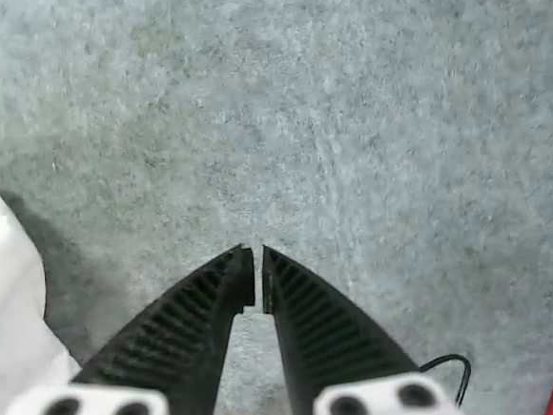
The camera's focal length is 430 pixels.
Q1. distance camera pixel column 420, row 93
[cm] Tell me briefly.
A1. 22.2 cm from the camera.

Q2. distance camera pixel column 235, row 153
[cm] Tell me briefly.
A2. 23.9 cm from the camera.

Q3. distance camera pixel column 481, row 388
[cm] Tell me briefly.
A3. 27.6 cm from the camera.

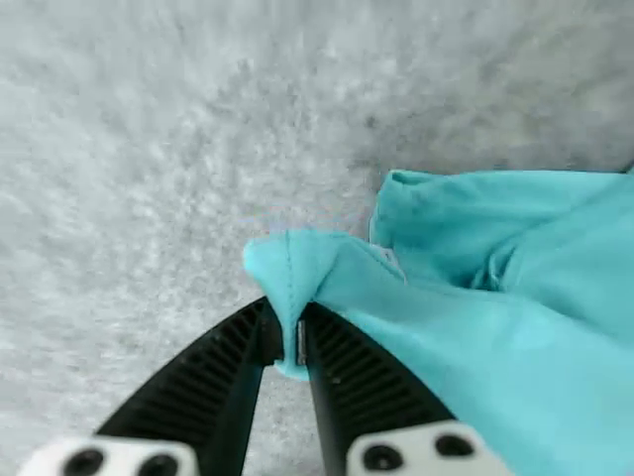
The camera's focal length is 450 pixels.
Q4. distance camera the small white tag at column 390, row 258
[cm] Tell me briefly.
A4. 15.3 cm from the camera.

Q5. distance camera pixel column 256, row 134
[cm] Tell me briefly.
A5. 14.8 cm from the camera.

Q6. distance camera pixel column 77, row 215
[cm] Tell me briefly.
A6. 16.1 cm from the camera.

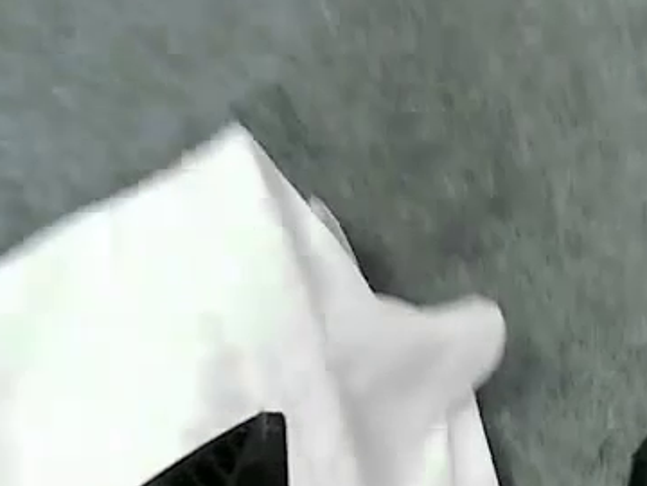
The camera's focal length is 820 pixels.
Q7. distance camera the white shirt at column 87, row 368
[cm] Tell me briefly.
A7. 22.4 cm from the camera.

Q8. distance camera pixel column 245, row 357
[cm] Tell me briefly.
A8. 23.1 cm from the camera.

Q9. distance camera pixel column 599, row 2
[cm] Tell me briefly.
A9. 27.4 cm from the camera.

